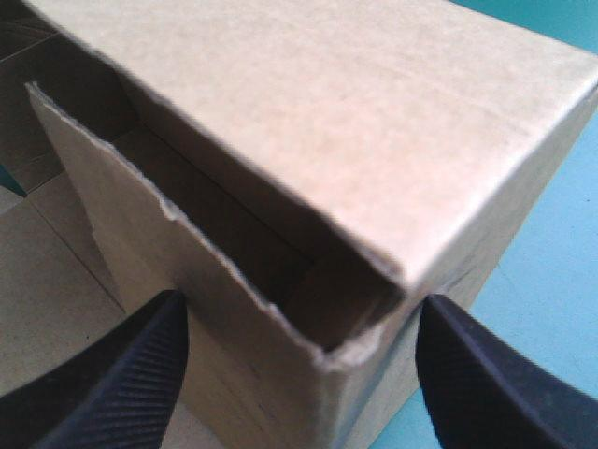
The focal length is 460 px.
<question>Say the depth of the box @ (314, 166).</question>
<answer>0.095 m.</answer>
<question>pointing at the box @ (314, 166): required horizontal and vertical move</question>
<answer>0.002 m to the right; 0.047 m up.</answer>
